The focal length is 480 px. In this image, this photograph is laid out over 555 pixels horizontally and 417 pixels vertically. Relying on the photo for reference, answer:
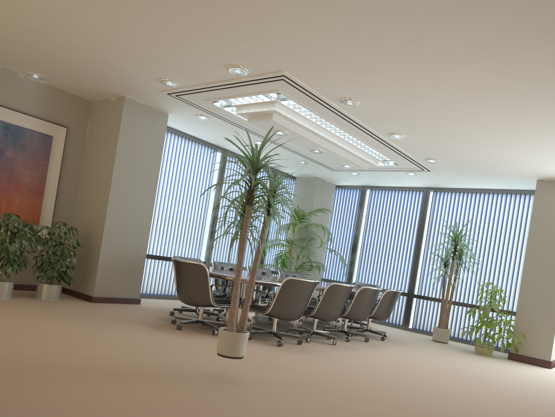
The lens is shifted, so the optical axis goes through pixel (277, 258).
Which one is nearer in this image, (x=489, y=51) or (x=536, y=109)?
(x=489, y=51)

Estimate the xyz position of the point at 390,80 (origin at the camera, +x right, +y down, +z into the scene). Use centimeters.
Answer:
(117, -185, 495)

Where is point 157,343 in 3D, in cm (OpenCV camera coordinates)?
(-121, 85, 483)

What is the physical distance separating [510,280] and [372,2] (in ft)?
22.7

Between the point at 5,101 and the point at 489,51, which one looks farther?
the point at 5,101

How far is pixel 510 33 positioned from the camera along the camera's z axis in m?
3.71

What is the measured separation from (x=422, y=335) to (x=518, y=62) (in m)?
6.42

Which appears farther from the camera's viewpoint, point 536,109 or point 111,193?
point 111,193

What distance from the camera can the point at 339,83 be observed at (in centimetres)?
523

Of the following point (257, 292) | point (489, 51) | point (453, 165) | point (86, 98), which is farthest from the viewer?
point (453, 165)

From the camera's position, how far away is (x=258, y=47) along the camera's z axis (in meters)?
4.66

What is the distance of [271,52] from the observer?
472 centimetres

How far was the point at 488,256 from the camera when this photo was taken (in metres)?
9.33

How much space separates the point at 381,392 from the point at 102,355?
2.45 metres

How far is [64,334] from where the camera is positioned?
4.61m

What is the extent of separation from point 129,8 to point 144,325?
3.39 meters

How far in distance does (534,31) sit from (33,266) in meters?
6.26

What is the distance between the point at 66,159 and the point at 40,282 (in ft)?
6.49

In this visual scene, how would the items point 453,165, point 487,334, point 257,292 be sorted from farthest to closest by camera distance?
point 487,334 > point 453,165 > point 257,292

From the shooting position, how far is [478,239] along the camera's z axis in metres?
9.48

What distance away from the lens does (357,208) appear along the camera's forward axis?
11265 mm

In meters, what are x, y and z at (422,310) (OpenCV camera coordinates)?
(3.05, 1.08, 10.04)

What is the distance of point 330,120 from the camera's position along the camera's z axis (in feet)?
21.7
